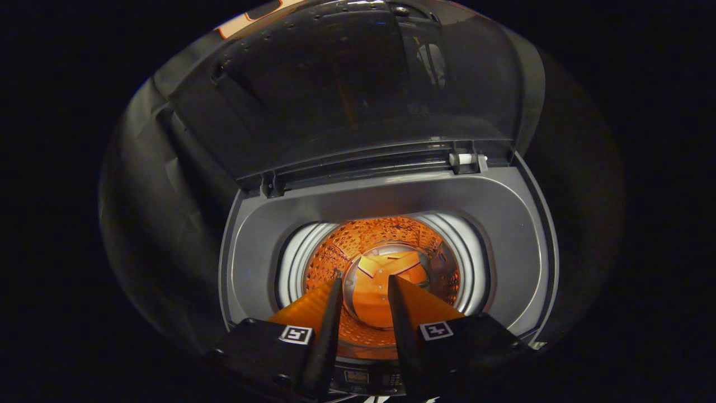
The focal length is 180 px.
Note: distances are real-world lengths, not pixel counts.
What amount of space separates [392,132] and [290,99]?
0.402ft

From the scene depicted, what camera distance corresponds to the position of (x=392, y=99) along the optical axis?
0.497 feet

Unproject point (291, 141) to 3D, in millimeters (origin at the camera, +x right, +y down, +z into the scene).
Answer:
(-89, -89, 198)

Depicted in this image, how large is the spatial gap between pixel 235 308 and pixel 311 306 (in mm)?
142

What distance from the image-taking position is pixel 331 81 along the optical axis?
137mm

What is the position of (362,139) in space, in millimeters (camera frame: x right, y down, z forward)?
(-1, -84, 194)

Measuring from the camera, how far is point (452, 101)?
0.142 metres

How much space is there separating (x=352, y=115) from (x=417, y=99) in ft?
0.235

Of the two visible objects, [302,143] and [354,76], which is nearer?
[354,76]

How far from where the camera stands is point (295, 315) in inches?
3.18

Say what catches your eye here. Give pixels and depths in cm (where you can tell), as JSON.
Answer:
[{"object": "lid", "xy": [346, 84], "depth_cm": 14.0}, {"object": "washing machine", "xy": [386, 196]}, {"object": "orange garment", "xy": [386, 273]}, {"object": "drum", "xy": [386, 245]}]

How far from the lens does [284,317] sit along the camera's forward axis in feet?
0.252

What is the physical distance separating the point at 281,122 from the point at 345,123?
0.260 ft

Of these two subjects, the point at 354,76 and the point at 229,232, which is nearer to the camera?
the point at 354,76

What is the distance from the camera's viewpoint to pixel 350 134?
189 millimetres

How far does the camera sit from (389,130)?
0.595 feet

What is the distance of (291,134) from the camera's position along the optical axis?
191mm

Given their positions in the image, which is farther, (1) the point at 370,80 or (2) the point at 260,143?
(2) the point at 260,143
